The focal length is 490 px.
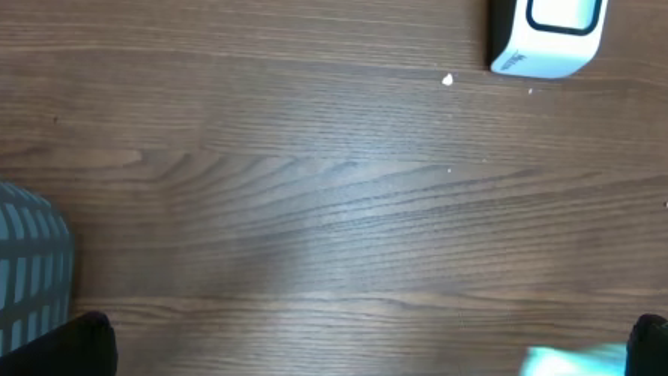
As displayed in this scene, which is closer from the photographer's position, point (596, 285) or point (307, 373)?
point (307, 373)

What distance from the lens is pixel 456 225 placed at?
18.25 inches

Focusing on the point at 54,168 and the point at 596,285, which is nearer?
the point at 54,168

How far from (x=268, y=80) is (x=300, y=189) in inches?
4.11

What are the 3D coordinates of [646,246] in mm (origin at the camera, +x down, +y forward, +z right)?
(62, 491, 329)

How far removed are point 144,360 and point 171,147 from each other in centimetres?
18.0

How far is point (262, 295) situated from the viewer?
435 mm

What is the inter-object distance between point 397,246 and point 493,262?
98 mm

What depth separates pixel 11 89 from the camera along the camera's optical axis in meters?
0.42

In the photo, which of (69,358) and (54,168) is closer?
(69,358)

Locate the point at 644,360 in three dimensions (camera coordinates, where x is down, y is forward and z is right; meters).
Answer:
(0.030, 0.081, 0.054)

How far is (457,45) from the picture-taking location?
47.6cm

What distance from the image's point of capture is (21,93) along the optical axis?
16.47 inches

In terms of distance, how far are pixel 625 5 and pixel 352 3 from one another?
307 mm

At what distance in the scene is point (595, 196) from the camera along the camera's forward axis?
48.7 cm

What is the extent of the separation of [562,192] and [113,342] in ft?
1.55

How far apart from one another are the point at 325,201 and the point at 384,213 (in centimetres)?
5.6

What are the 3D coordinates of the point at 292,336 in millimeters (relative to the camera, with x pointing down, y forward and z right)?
(130, 436, -35)

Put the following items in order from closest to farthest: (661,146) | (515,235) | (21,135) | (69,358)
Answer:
(69,358) → (21,135) → (515,235) → (661,146)

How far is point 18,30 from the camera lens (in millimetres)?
421

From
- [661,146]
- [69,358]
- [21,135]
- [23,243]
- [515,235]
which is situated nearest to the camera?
[69,358]

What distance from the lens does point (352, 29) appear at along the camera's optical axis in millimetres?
462

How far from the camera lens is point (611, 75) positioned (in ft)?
1.64
